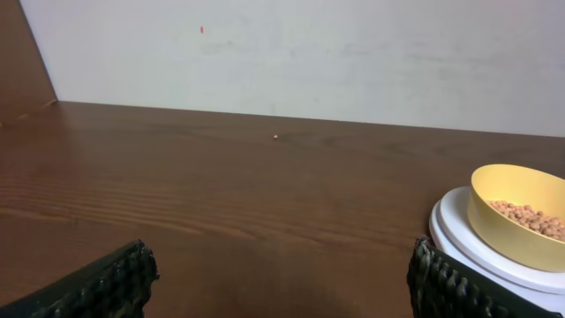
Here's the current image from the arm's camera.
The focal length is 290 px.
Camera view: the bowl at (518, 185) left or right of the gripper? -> right
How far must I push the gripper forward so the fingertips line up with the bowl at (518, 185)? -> 19.8 cm
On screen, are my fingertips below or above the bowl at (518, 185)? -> below
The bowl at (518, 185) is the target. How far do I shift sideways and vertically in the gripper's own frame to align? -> 25.8 cm right, 9.0 cm down
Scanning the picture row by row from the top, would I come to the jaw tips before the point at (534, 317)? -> yes
